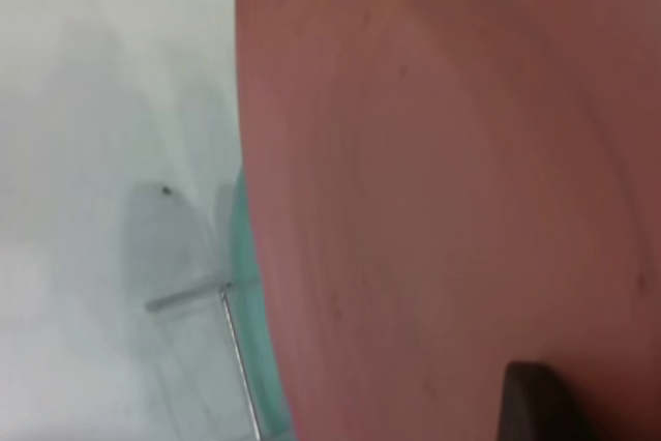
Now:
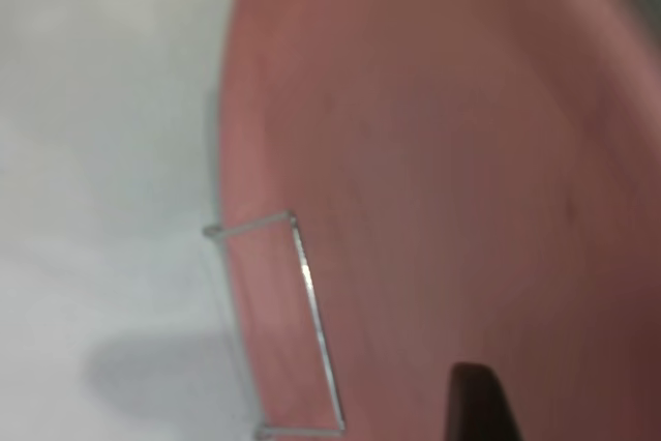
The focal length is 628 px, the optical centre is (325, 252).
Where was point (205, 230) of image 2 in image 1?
[148, 306]
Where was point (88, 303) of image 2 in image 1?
[47, 371]
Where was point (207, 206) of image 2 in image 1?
[149, 287]
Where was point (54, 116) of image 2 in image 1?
[21, 217]
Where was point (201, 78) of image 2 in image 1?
[144, 184]
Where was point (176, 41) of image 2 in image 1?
[123, 156]
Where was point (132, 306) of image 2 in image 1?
[85, 373]
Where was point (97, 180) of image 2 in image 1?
[57, 268]
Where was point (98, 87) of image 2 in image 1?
[59, 193]
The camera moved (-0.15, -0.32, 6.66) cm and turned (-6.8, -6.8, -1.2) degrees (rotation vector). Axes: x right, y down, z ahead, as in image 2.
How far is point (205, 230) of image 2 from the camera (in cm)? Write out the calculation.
Same point in image 1: (148, 306)
Lens distortion: small
Corrected for the turn = (148, 306) rotated by (6.8, 6.8, 1.2) degrees = (226, 228)
Disparity in x = 226 - 205 = 21 px
Pixels from centre = 226 - 325 = -99 px
Depth = (focal length * move right - pixels from centre * move ahead) / disparity = (628 * (-0.15) - (-99) * 6.66) / 21 = (-94.2 - (-659.34)) / 21 = 565.14 / 21 = 26.9 cm
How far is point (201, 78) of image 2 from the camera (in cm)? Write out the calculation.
Same point in image 1: (144, 184)
Lens distortion: small
Corrected for the turn = (144, 184) rotated by (6.8, 6.8, 1.2) degrees = (222, 107)
Disparity in y = 107 - 78 = 29 px
Pixels from centre = 107 - 252 = -145 px
Depth = (focal length * move down - pixels from centre * move ahead) / disparity = (628 * (-0.32) - (-145) * 6.66) / 29 = (-200.96 - (-965.7)) / 29 = 764.74 / 29 = 26.4 cm
